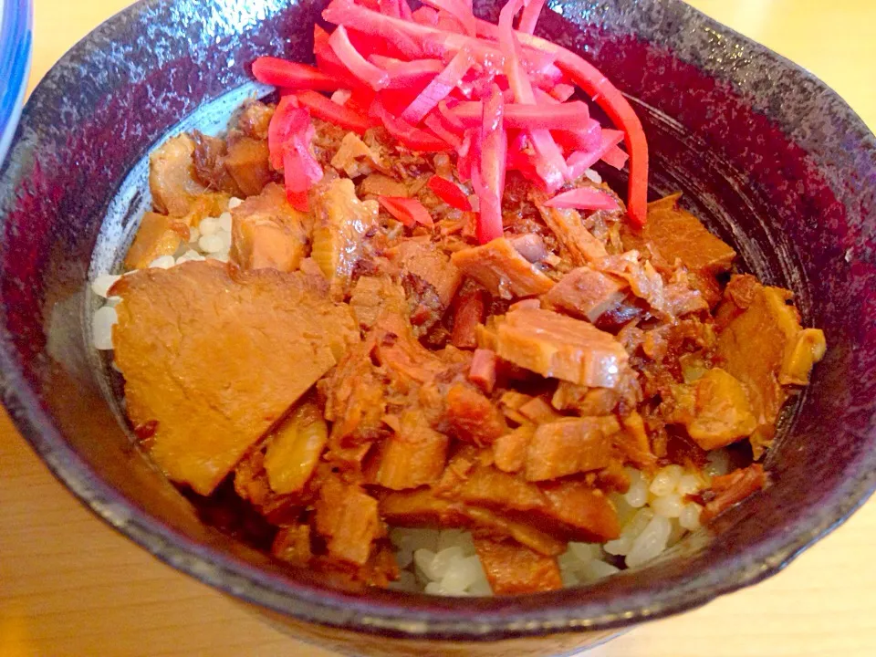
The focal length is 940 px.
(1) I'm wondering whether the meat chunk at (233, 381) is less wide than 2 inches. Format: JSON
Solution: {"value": true}
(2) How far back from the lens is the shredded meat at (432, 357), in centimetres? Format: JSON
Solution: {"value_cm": 13.5}
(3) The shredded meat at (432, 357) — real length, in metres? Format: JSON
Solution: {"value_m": 0.096}
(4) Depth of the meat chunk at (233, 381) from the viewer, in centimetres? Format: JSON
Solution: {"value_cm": 12.7}
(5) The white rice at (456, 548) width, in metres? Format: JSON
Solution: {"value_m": 0.089}
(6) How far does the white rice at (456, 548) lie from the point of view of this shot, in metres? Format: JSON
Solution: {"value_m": 0.133}
